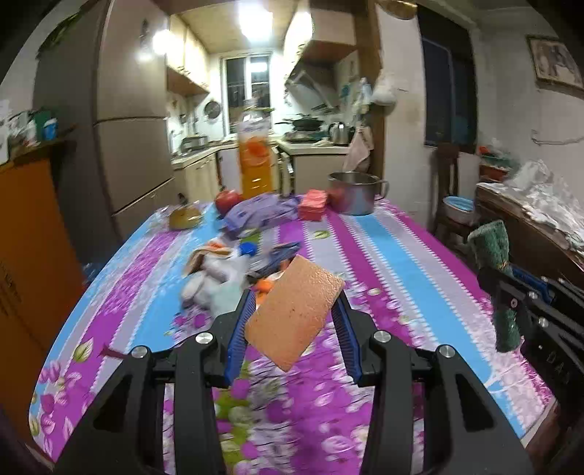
The spot at pixel (x=265, y=240) is at a depth of 45.0 centimetres.
The picture puts the spot at pixel (x=244, y=60) at a depth of 249.4 centimetres.
The nearer to the camera, of the spot at pixel (x=440, y=211) and the spot at pixel (x=236, y=254), is the spot at pixel (x=236, y=254).
The spot at pixel (x=282, y=129) has a depth from the camera of 291.3 centimetres.
Of the spot at pixel (x=331, y=179) and the spot at pixel (x=387, y=62), the one farther from the camera is the spot at pixel (x=387, y=62).
The 3D distance between the spot at pixel (x=440, y=211) and the spot at pixel (x=331, y=179) comes to 123.8 centimetres.
